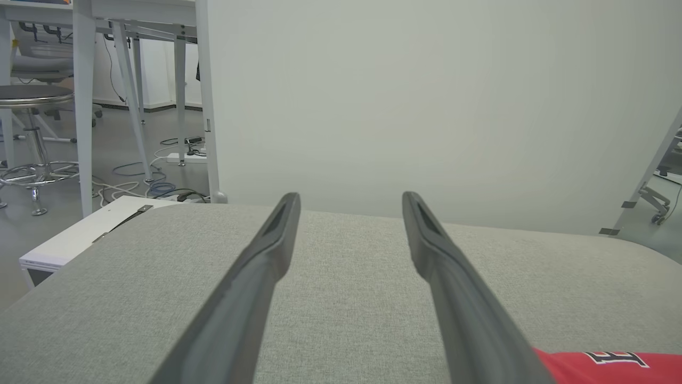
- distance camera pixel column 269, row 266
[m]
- Roughly 0.074 m from the viewpoint.
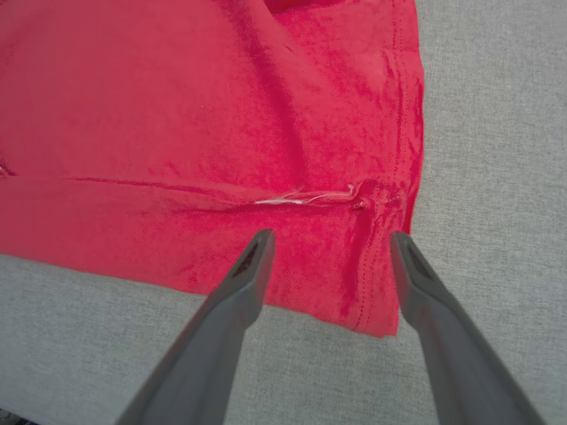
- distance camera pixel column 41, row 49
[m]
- Roughly 0.262 m from the viewpoint.
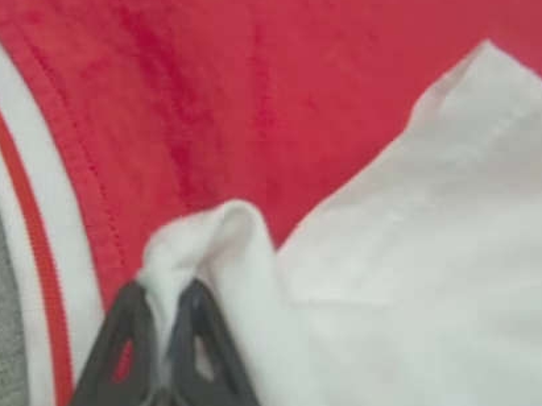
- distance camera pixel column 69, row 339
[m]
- Roughly 0.115 m from the viewpoint.
